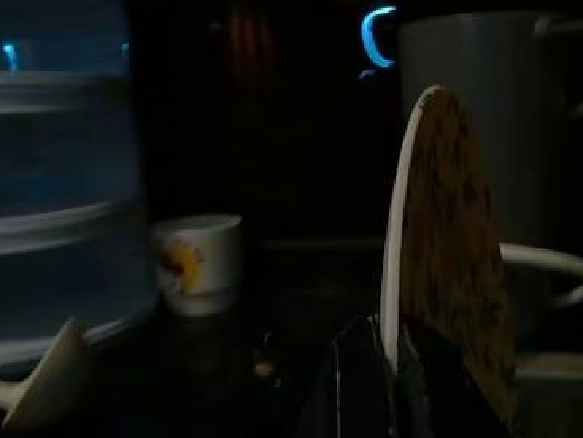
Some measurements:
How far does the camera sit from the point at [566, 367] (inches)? 17.4 in.
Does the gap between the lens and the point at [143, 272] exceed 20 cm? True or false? True.
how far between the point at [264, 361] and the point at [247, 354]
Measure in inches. 0.7 in.
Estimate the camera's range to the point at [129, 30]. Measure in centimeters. 59.8 cm.
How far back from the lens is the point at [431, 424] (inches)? 2.9 in.
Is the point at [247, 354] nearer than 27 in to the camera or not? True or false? True.
